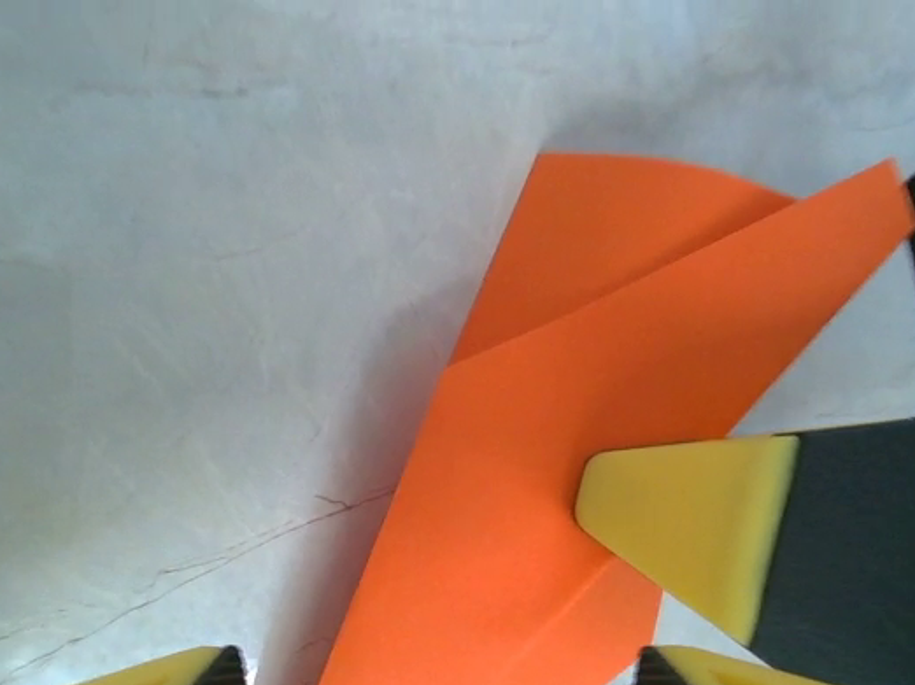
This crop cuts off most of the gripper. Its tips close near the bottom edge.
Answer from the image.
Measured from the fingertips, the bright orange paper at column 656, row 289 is 3.6 in away.
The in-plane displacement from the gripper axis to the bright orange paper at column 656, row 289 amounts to 1.8 in right and 1.4 in up.
